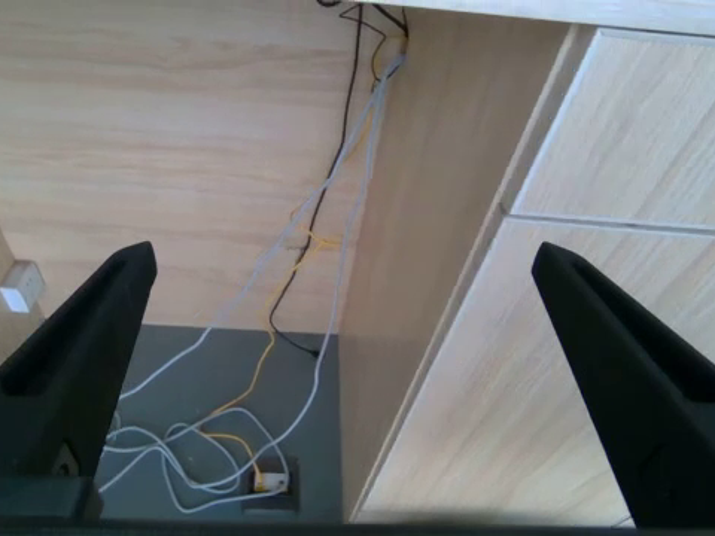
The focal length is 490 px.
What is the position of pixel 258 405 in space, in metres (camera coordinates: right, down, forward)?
(-0.224, 0.316, 1.115)

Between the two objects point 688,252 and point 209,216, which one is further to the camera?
point 209,216

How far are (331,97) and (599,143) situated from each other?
0.586 metres

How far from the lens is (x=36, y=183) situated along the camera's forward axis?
0.916 m

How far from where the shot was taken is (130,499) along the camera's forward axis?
96.8 cm

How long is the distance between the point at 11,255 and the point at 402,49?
2.958 ft

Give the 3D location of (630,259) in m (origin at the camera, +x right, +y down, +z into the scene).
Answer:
(0.202, -0.005, 0.391)

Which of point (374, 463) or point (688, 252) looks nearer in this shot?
point (688, 252)

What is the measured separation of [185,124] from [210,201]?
16.6cm

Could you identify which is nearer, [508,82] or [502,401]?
[508,82]

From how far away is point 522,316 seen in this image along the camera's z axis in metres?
0.437

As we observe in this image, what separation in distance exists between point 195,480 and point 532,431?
0.720 metres

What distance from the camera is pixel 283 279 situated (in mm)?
1127

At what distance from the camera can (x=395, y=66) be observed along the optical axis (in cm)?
76.1

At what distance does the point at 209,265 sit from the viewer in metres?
1.083

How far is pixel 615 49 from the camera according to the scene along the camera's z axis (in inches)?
10.88

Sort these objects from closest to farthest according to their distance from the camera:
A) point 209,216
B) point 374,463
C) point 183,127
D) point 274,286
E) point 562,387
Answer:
point 562,387, point 374,463, point 183,127, point 209,216, point 274,286

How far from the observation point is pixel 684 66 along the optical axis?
0.938 ft

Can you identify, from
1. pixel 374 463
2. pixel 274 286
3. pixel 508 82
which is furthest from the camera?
pixel 274 286

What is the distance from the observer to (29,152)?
0.872 metres

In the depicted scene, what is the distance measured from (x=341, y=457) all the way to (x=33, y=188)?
828 millimetres

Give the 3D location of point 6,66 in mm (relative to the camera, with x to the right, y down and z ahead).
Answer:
(-565, -326, 765)

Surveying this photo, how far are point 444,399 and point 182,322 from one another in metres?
0.860
